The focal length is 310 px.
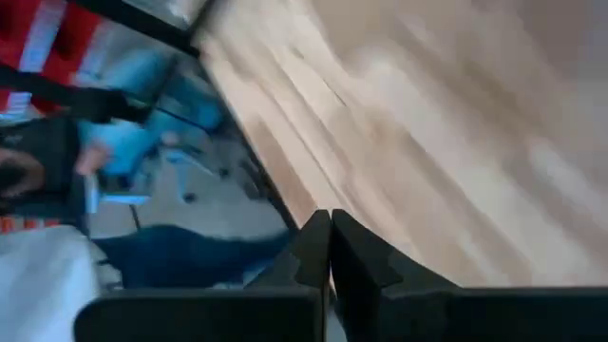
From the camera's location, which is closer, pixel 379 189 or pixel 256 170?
pixel 379 189

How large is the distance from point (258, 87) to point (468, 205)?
41.4cm

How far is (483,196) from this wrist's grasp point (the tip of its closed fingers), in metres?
0.310

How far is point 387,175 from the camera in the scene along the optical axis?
42.1cm

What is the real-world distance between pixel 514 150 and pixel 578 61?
4.09 inches

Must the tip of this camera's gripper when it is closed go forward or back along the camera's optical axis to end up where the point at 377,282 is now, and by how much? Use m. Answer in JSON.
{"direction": "back", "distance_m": 0.049}

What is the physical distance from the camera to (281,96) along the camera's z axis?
55.1 cm

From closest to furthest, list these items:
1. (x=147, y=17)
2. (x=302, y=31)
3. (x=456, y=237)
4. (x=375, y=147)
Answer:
1. (x=456, y=237)
2. (x=375, y=147)
3. (x=302, y=31)
4. (x=147, y=17)

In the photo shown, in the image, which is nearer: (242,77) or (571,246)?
(571,246)

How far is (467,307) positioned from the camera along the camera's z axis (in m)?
0.034

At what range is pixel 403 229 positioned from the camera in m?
0.400

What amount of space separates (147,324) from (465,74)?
423 mm

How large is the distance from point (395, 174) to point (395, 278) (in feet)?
1.211

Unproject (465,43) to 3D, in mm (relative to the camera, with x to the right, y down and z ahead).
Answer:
(199, -158, 375)

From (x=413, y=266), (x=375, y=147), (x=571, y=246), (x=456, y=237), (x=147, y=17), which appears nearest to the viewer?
(x=413, y=266)

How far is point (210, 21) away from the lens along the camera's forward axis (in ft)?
2.318

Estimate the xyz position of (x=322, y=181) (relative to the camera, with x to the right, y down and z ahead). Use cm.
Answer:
(3.0, 1.5, 48.2)

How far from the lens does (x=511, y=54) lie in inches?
13.56

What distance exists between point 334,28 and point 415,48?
0.478 ft

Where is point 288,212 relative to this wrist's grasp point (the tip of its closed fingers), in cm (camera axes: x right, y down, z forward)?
(-3.5, 4.9, 40.9)

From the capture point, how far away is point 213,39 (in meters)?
0.695

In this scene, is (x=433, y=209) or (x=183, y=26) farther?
(x=183, y=26)

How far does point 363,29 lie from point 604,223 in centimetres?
37.0

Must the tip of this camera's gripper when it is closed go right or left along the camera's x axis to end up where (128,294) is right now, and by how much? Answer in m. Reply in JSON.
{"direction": "left", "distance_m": 0.030}

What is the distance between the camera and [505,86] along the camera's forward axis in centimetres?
34.5

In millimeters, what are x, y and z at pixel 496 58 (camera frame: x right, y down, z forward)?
(224, -132, 353)

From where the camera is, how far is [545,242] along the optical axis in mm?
312
